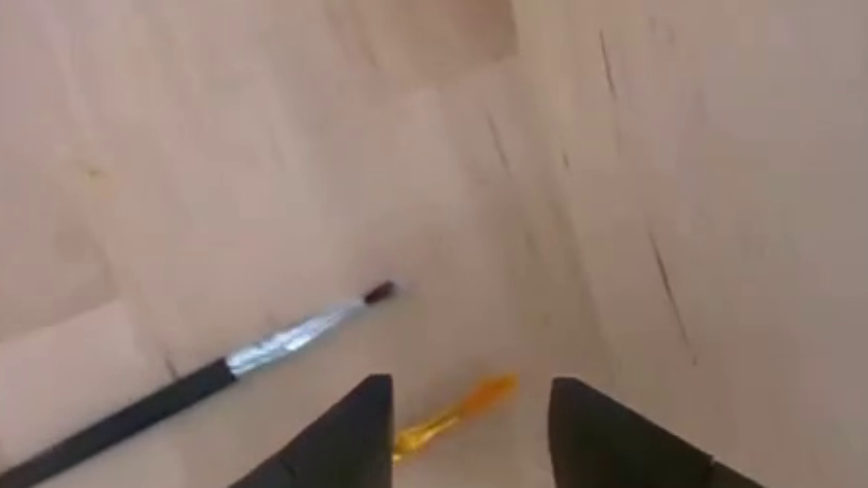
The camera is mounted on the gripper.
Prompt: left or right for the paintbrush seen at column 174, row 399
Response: left

